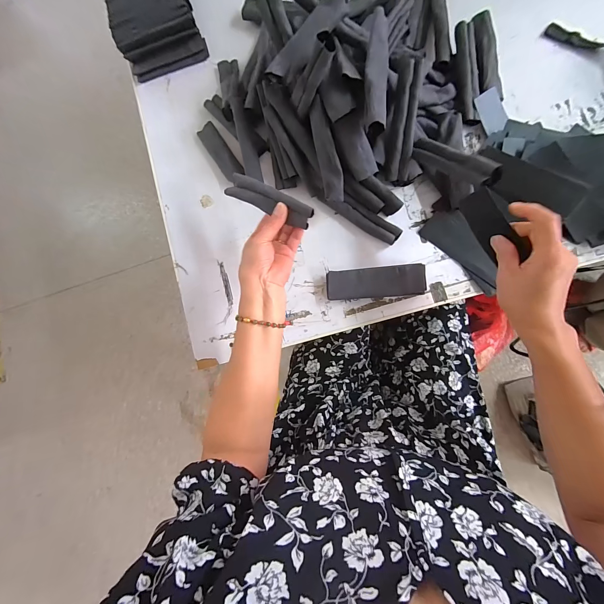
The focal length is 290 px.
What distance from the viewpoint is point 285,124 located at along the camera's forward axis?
1.487ft

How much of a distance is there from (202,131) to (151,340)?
1.150 m

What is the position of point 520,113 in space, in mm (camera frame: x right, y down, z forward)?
(365, -314, 475)

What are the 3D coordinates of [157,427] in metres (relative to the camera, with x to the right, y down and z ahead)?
(-0.696, 0.603, 1.372)

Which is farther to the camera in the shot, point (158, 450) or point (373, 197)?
point (158, 450)

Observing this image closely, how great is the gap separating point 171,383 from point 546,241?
146.6 centimetres

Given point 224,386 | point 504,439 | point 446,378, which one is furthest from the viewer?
point 504,439

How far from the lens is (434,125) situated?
45.6cm

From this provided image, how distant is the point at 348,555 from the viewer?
20.5cm

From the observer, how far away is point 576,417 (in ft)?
0.999

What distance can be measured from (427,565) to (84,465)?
6.073ft

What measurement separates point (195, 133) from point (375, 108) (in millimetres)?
362

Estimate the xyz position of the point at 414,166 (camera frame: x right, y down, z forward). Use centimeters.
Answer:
(18.0, -21.6, 45.6)

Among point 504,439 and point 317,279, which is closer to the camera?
point 317,279

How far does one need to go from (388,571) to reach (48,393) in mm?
1928

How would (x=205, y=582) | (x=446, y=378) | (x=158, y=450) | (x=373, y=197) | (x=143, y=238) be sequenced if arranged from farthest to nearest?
(x=143, y=238)
(x=158, y=450)
(x=446, y=378)
(x=373, y=197)
(x=205, y=582)

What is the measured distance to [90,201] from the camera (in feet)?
4.973

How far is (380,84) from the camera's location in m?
0.375

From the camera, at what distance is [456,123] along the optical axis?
436mm

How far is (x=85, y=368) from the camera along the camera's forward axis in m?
1.466

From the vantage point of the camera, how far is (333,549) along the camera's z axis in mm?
209

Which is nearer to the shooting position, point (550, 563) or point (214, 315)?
point (550, 563)

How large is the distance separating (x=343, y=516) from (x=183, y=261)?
0.468 m
